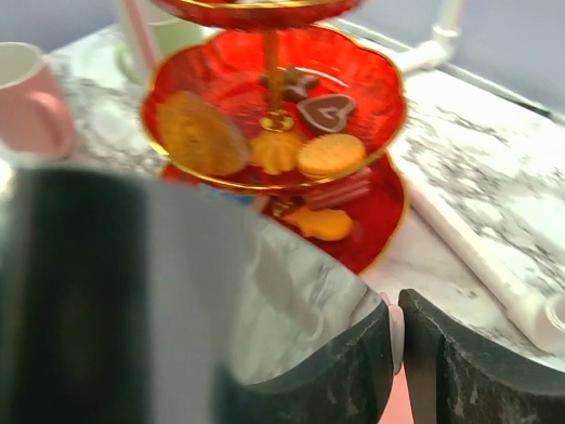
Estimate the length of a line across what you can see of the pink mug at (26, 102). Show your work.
True size: about 10.5 cm
Edge pixels: (26, 44), (26, 150)
Apparent size = 150 - 44 = 106 px
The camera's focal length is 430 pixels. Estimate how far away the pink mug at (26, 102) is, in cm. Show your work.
Distance = focal length * true size / apparent size = 430 * 10.5 / 106 = 42.6 cm
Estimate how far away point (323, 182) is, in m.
0.274
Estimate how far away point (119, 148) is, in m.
0.483
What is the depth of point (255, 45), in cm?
36.4
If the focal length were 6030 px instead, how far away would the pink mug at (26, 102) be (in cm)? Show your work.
Distance = focal length * true size / apparent size = 6030 * 10.5 / 106 = 597.3 cm
